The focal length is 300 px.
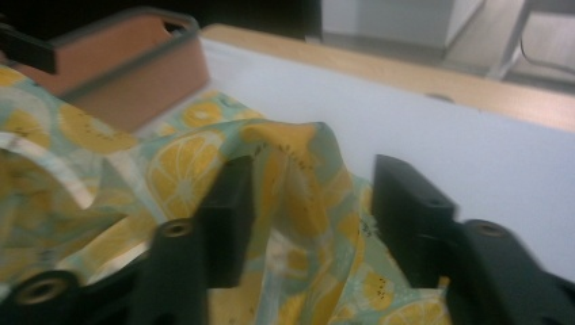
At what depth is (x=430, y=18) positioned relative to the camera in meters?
1.433

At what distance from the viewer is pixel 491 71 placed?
50.99 inches

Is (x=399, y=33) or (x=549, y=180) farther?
(x=399, y=33)

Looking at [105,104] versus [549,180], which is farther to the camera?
[105,104]

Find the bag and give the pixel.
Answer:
(299, 176)

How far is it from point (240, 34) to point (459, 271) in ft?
2.065

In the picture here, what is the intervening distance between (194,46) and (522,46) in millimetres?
1703

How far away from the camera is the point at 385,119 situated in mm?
349

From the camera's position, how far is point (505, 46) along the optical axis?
4.761ft

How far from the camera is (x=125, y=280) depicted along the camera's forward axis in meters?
0.060

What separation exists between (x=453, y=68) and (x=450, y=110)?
124.2 cm

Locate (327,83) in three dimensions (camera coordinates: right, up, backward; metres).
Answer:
(0.058, 0.113, -0.421)

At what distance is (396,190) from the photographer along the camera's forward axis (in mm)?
83

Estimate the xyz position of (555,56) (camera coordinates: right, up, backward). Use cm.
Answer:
(123.8, 49.0, -135.3)

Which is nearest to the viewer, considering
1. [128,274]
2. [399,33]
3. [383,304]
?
[128,274]

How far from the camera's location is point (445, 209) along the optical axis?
0.227 feet

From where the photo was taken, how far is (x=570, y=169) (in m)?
0.265

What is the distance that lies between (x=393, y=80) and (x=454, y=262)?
39.8cm
